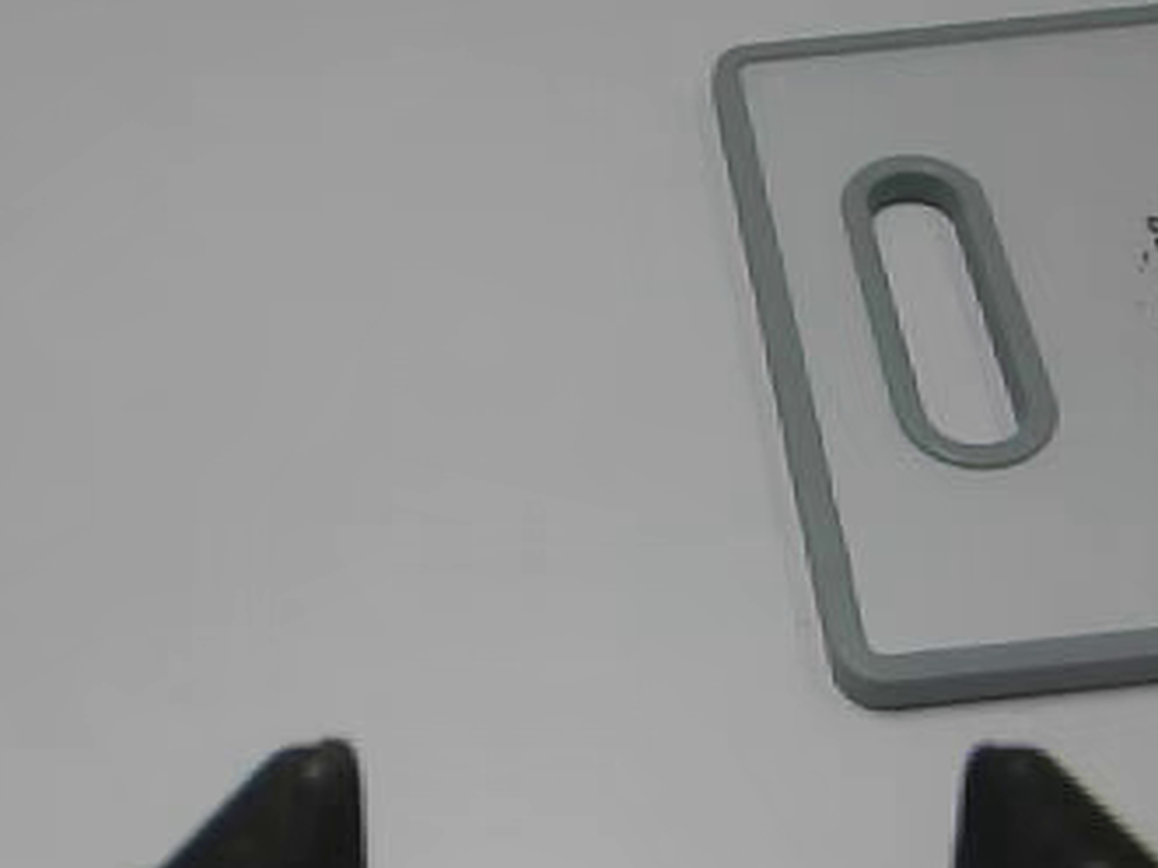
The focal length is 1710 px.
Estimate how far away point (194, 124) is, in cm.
51.3
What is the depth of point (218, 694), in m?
0.389
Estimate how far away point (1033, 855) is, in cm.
9.9
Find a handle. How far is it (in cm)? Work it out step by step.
Pixel: (907, 180)
Edges: (877, 336), (1016, 289)
Size in pixels = sqrt((1016 - 877)**2 + (336 - 289)**2) = 147 px
True size ~ 4.0 cm
Distance = focal length * true size / size in pixels = 1710 * 4.0 / 147 = 46.5 cm
